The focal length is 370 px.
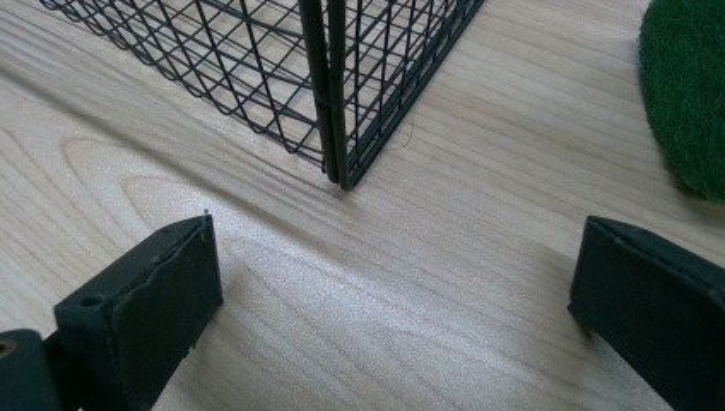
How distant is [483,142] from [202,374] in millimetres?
101

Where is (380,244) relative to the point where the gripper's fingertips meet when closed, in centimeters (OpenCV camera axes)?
(-0.4, 0.2, -1.1)

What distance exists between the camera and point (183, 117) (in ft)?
0.402

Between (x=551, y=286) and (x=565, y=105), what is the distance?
0.064 meters

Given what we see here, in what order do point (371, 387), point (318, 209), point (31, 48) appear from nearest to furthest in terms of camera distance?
1. point (371, 387)
2. point (318, 209)
3. point (31, 48)

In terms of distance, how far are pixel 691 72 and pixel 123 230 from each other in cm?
16.6

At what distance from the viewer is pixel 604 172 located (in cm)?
11.2

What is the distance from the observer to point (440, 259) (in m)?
0.100

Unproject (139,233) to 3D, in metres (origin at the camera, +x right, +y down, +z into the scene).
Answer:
(-0.062, 0.008, 0.104)

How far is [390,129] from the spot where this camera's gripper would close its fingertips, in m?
0.033

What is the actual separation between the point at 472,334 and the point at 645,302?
0.121 feet

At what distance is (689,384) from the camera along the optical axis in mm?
61

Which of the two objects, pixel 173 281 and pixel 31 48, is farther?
pixel 31 48

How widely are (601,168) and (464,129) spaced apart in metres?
0.043

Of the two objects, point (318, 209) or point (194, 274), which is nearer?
point (194, 274)

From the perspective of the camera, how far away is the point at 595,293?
0.078 metres

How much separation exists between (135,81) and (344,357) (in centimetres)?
11.8

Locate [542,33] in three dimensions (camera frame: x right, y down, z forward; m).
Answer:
(0.069, -0.066, 0.140)

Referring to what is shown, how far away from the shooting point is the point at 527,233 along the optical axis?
0.337 feet

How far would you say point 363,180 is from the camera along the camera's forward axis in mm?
111

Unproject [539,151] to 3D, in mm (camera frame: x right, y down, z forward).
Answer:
(56, -17, 115)

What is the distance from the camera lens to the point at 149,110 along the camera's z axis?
0.124 m

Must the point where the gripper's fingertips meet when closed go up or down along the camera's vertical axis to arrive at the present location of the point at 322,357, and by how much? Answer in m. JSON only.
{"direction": "down", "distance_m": 0.028}

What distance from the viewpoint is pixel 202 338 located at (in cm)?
9.1

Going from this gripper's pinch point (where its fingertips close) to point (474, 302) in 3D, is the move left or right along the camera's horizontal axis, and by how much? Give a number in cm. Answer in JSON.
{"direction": "right", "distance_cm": 2.0}

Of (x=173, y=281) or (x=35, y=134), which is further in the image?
(x=35, y=134)

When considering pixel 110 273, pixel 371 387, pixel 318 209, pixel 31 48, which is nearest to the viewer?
pixel 110 273
